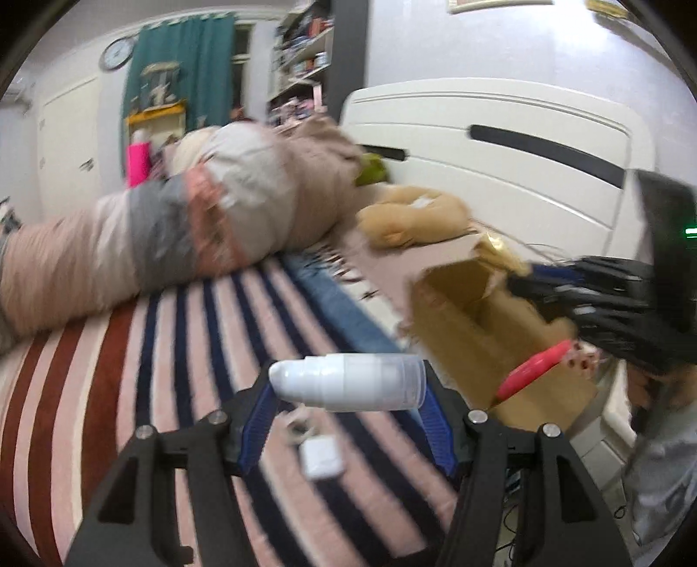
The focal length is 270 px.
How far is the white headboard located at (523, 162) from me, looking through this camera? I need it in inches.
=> about 22.4 in
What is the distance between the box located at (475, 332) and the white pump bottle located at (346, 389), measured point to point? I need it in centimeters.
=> about 15.3 cm
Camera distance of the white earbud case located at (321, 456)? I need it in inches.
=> about 10.0 in
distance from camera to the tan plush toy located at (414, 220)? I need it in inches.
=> about 22.2 in
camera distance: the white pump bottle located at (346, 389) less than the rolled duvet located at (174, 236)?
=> yep
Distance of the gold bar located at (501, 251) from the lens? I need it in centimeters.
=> about 17.4 cm
